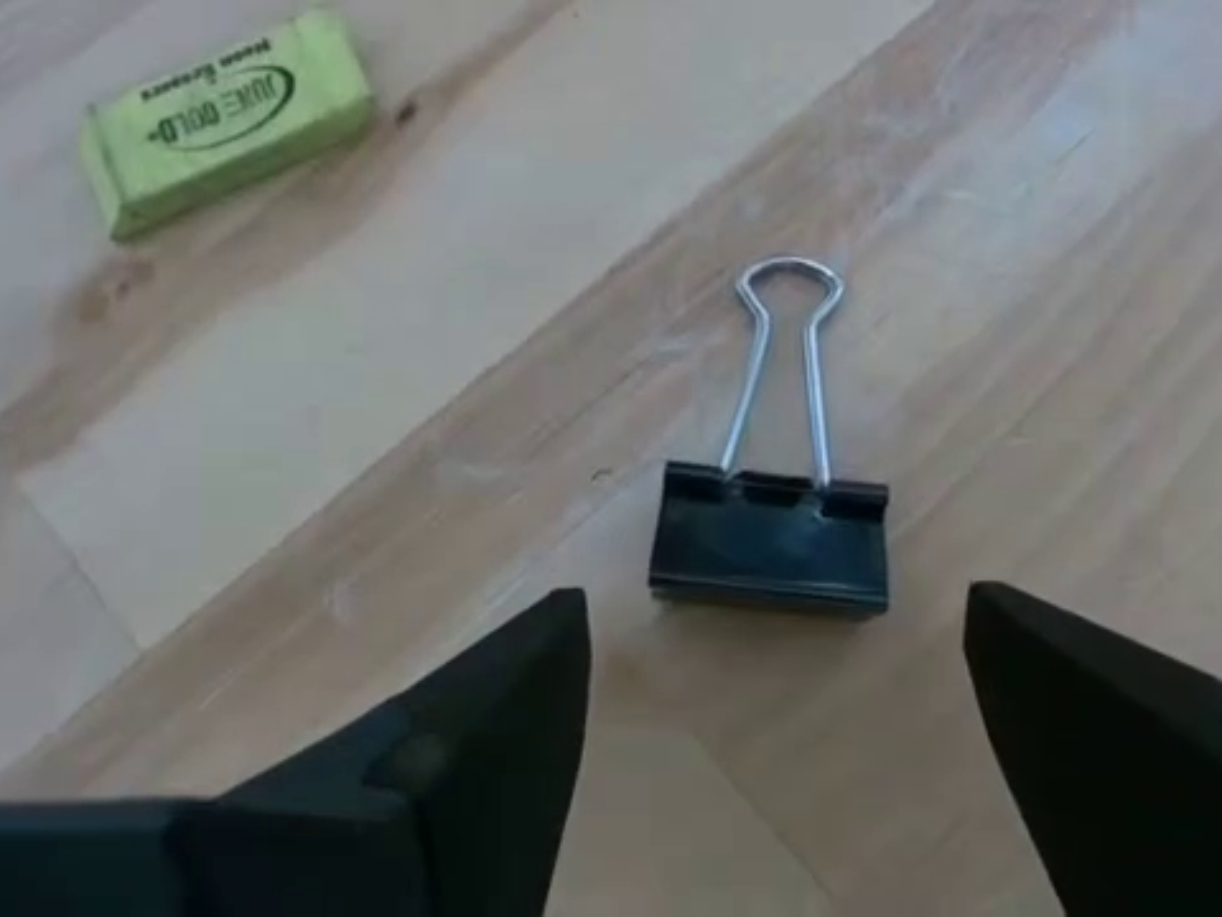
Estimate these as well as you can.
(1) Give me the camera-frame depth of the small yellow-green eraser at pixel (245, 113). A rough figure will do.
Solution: 0.13 meters
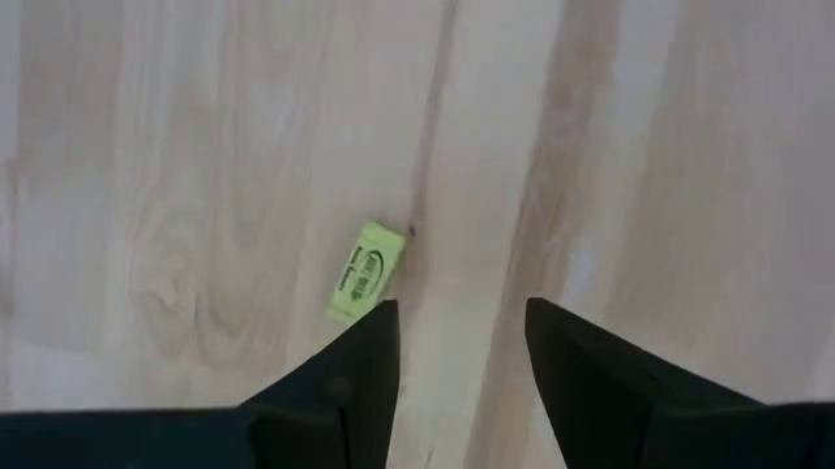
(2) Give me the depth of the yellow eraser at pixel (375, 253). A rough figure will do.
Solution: 0.18 meters
